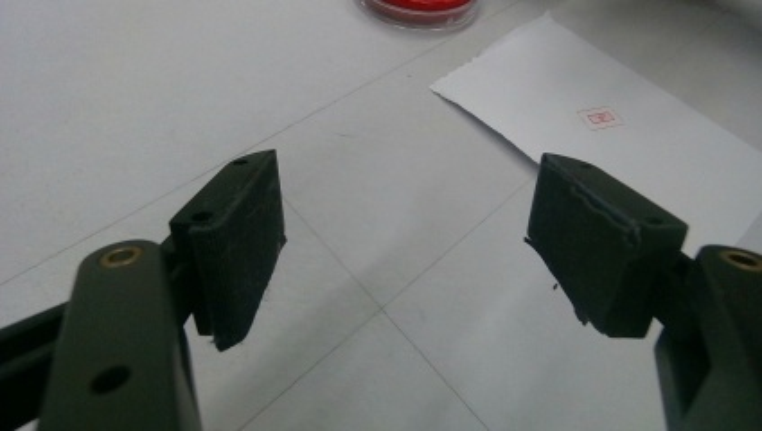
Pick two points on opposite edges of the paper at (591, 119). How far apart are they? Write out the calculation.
True size ≈ 15.2 cm
Edge pixels: (484, 52), (753, 221)
Apparent size = √((753 − 484)² + (221 − 52)²) = 318 px
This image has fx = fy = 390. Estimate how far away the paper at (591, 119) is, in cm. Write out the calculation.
Distance from the camera = focal length × true size / apparent size = 390 × 15.2 / 318 = 18.6 cm
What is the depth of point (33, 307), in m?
0.131
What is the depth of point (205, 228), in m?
0.072
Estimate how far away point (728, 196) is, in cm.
18.0
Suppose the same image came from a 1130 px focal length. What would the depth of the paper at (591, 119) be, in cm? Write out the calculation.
Distance from the camera = focal length × true size / apparent size = 1130 × 15.2 / 318 = 54.0 cm
